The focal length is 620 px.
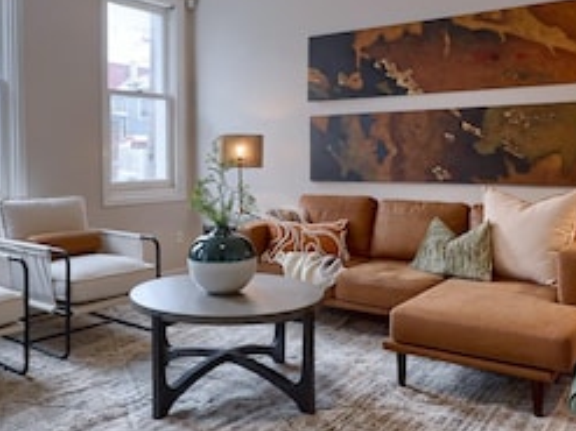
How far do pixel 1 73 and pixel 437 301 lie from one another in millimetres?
3142

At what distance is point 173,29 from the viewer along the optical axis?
5415 millimetres

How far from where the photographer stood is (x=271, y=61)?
518cm

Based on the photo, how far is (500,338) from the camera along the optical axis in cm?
296

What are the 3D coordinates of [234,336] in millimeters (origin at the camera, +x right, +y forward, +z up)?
(-358, 3823, -724)

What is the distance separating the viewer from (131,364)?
341 centimetres

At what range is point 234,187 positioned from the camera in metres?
5.36

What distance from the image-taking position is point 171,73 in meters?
5.44

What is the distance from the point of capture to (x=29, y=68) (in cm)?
413

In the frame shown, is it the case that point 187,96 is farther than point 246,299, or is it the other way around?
point 187,96

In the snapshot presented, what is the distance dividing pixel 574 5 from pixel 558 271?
5.66ft

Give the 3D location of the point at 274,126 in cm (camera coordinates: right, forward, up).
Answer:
(-16, 524, 77)

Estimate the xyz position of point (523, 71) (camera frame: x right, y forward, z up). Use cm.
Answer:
(147, 418, 95)

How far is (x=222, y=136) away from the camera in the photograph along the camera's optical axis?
16.5 ft

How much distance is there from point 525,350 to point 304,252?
169 cm

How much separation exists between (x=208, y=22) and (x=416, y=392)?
3.72 meters

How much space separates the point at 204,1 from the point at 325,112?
5.37ft

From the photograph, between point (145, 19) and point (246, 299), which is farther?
point (145, 19)

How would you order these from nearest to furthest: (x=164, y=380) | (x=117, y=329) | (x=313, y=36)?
(x=164, y=380) < (x=117, y=329) < (x=313, y=36)

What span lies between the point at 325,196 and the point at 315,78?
0.97m

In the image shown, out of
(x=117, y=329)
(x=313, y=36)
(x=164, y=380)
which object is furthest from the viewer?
(x=313, y=36)

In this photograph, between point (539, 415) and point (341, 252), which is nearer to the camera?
point (539, 415)

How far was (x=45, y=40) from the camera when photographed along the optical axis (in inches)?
167
